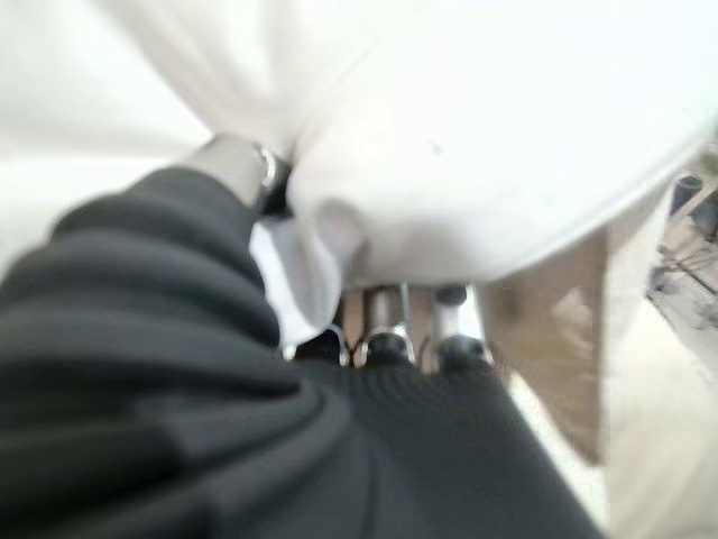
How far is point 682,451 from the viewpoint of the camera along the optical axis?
1.487ft

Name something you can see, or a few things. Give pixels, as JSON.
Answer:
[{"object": "cloth", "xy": [471, 157]}]
